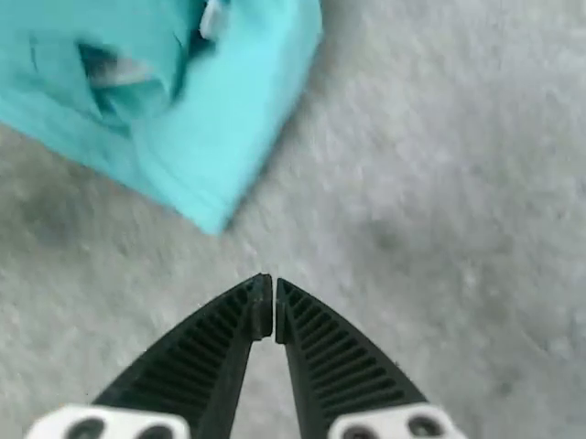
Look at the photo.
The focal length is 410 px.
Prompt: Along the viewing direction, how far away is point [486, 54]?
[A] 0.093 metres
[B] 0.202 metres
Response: B

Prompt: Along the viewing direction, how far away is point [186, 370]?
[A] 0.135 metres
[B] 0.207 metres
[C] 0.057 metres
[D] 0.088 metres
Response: D

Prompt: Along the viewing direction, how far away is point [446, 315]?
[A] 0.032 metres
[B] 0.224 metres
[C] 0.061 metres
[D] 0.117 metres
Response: B

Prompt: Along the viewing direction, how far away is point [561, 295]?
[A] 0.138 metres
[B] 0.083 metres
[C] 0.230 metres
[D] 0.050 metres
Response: C

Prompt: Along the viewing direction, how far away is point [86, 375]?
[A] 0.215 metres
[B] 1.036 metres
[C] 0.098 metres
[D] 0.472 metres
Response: A

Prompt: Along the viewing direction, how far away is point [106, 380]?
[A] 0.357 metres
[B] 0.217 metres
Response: B

